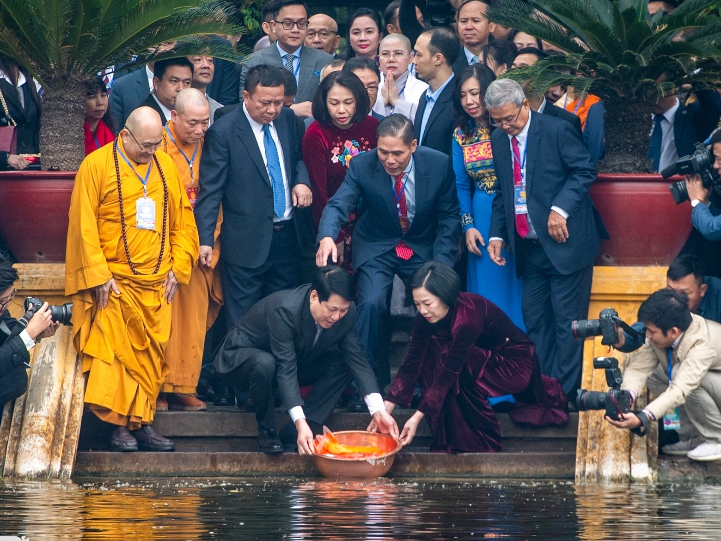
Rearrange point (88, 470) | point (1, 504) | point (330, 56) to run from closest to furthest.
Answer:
point (1, 504)
point (88, 470)
point (330, 56)

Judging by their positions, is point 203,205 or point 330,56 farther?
point 330,56

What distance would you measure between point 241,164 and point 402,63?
251 cm

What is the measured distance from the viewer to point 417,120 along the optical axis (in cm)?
1821

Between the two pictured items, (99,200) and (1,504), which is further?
(99,200)

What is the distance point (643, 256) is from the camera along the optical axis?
17.0 meters

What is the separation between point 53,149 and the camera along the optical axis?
1724cm

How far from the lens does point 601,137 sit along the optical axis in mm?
17650

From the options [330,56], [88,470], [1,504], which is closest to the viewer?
[1,504]

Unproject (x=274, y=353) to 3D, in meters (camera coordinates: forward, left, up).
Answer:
(15.97, 0.51, -0.49)

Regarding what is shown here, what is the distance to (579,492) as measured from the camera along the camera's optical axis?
14705 mm

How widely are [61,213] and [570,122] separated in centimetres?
326

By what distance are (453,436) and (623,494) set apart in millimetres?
1656

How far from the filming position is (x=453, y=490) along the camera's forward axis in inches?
580

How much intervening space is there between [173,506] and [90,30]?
4473 mm

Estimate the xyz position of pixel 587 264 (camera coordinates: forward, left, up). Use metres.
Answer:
(16.76, -1.41, 0.04)

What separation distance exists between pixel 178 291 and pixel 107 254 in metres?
0.89

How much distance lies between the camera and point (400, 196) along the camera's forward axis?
16909mm

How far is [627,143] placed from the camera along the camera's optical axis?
1739 centimetres

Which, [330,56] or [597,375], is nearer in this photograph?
[597,375]

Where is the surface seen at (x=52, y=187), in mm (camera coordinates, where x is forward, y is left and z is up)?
(16634, 1900, 515)

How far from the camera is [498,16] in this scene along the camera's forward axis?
17.7m

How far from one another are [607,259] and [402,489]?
10.0 feet
